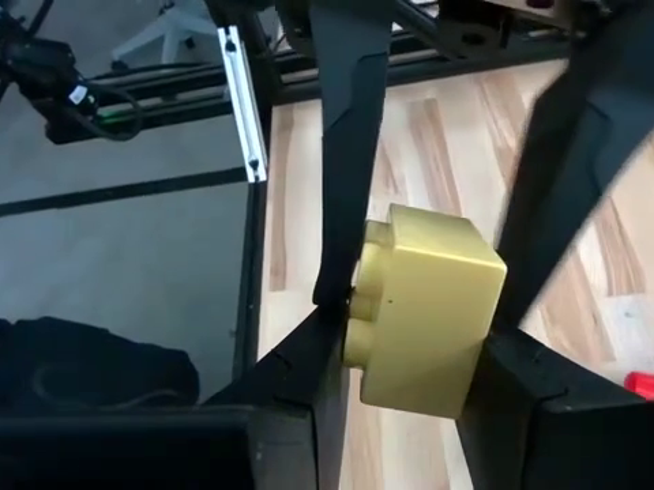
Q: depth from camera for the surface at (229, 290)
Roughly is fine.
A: 18 in.
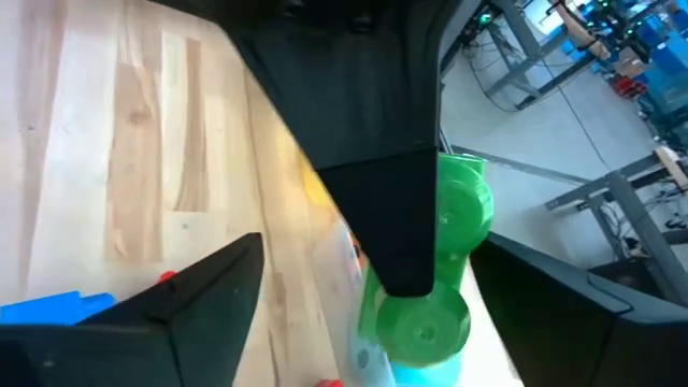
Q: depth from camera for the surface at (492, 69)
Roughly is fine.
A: 126 in.
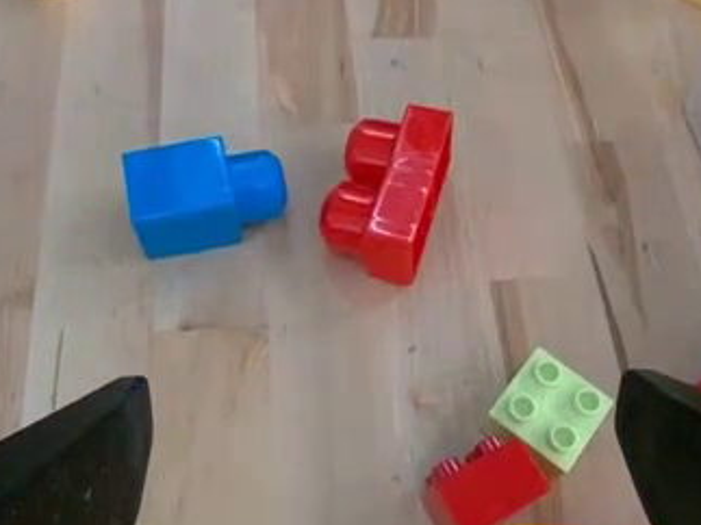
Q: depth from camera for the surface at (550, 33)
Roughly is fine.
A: 13 in.
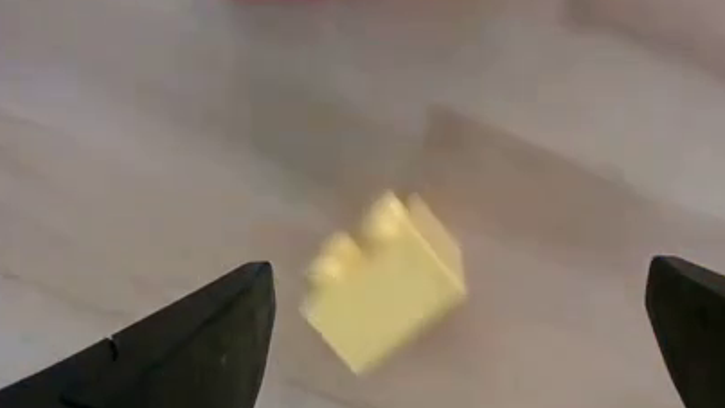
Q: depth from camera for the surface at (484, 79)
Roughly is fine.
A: 6 in.
